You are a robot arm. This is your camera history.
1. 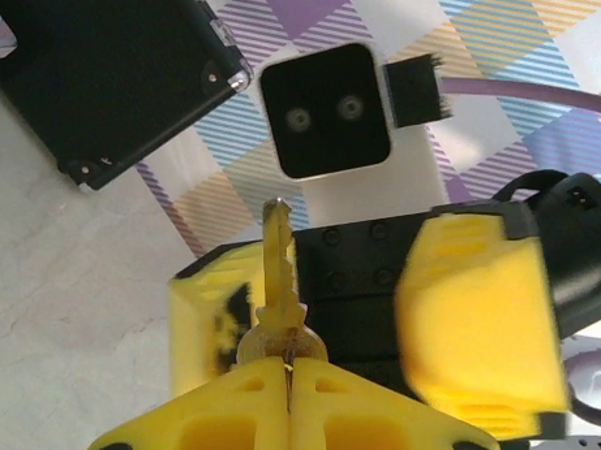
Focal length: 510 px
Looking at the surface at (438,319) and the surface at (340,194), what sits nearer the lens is the surface at (438,319).
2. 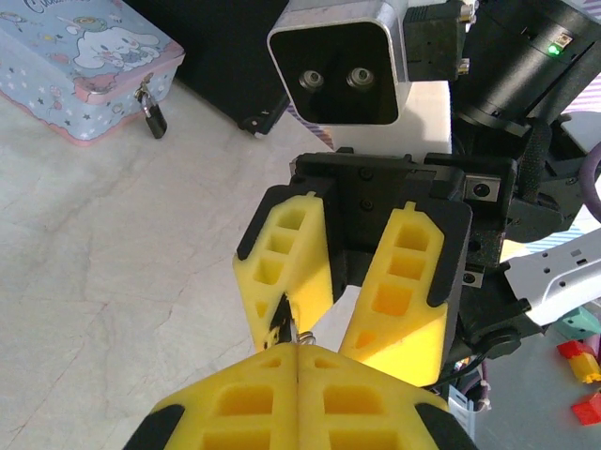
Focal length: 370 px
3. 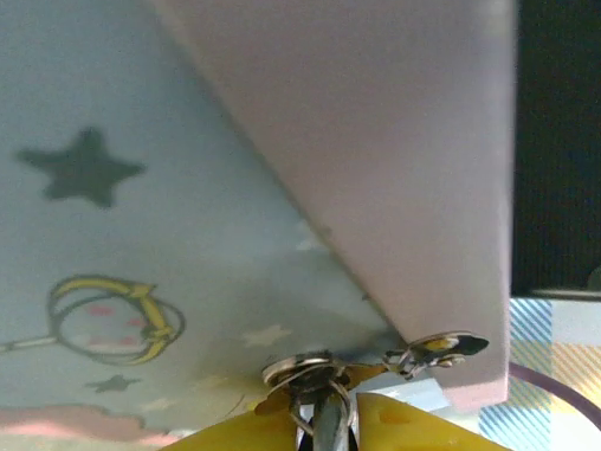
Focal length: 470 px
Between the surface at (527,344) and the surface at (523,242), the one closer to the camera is the surface at (523,242).
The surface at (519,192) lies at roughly 419 mm from the camera.
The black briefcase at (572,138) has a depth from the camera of 401 mm.
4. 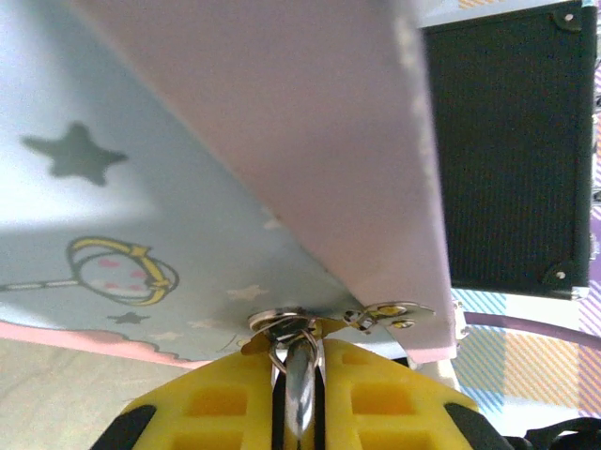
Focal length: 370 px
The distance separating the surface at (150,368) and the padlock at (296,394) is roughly 110 mm.
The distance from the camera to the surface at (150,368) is 149 mm.
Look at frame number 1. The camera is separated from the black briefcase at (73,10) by 437 mm.
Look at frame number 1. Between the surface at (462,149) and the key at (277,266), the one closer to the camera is the key at (277,266).
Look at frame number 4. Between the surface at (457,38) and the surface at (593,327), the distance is 438 mm.
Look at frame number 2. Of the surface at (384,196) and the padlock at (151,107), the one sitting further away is the padlock at (151,107).
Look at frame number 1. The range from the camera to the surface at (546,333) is 97 mm.
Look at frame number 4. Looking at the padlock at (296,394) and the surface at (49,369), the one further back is the surface at (49,369).
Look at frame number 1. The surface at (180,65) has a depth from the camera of 449 mm.
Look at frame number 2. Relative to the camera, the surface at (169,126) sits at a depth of 478 mm.
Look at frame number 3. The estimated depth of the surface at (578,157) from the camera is 398 mm.
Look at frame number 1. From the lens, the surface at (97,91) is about 464 mm away.
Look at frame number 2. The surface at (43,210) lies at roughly 324 mm from the camera.
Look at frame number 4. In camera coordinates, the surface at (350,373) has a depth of 73 mm.
